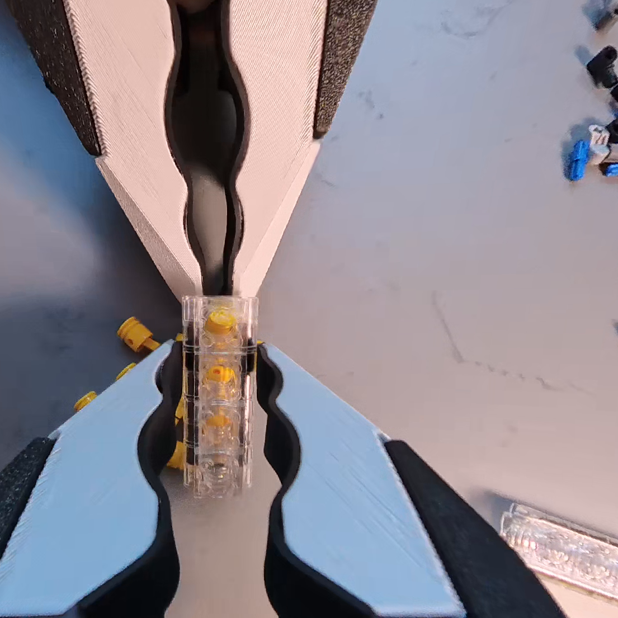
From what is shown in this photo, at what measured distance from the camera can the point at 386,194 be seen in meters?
0.210

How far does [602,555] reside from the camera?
0.550 feet

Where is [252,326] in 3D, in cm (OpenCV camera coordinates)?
(-1.9, 0.7, 14.2)

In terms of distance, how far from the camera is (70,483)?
72 millimetres

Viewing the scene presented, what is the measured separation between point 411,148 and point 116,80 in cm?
13.2

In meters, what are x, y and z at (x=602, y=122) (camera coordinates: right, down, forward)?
(0.123, -0.076, 0.248)

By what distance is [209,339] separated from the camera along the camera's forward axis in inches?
5.41

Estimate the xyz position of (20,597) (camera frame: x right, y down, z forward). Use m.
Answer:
(-0.041, 0.041, 0.051)

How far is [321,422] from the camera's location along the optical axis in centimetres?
10.0

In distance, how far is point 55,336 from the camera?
6.11 inches

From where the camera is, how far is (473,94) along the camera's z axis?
0.769ft

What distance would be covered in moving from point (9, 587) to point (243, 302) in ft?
0.333

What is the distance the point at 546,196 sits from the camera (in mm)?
229

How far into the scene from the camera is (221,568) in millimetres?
147
